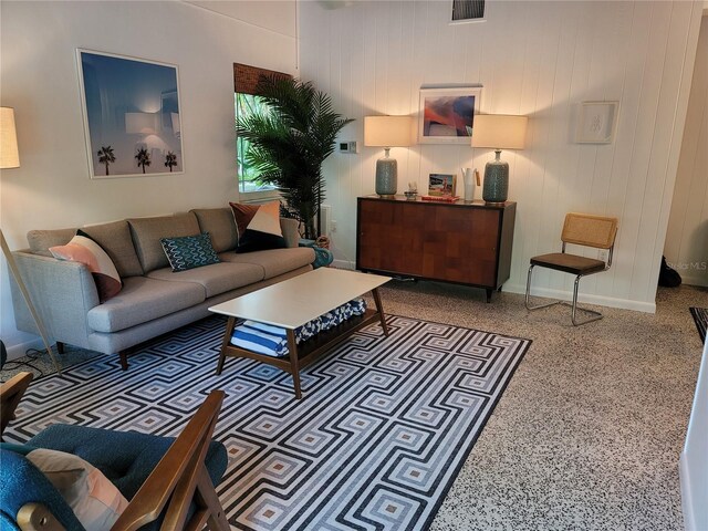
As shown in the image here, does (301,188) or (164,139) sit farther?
(301,188)

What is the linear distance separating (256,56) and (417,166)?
1.89 meters

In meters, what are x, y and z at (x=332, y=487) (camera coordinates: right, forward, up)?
(-0.09, 2.02, -0.90)

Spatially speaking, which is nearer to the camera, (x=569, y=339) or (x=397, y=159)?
(x=569, y=339)

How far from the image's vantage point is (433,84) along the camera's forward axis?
4.71 m

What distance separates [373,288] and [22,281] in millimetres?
2172

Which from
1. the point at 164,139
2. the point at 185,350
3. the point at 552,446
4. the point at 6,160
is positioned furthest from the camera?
the point at 164,139

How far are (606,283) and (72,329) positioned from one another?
414cm

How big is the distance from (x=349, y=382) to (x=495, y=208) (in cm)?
209

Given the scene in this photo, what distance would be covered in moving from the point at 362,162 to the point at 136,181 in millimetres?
2289

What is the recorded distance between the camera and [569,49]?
4137 millimetres

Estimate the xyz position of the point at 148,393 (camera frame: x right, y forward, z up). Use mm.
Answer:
(-1146, 2779, -714)

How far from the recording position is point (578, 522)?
1.84 metres

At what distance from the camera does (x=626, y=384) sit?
2.92 metres

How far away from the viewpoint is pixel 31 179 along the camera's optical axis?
3.13m

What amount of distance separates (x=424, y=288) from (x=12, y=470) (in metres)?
4.16

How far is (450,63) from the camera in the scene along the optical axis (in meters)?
4.60

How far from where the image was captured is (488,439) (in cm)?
236

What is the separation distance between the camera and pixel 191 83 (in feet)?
13.7

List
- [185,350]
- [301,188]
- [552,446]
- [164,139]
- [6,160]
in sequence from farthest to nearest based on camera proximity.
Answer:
[301,188] > [164,139] > [185,350] > [6,160] > [552,446]

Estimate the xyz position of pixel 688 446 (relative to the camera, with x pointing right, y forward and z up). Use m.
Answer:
(1.40, 2.09, -0.76)

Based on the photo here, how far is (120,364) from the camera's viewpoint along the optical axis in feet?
10.3

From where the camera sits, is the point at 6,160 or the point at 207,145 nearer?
the point at 6,160
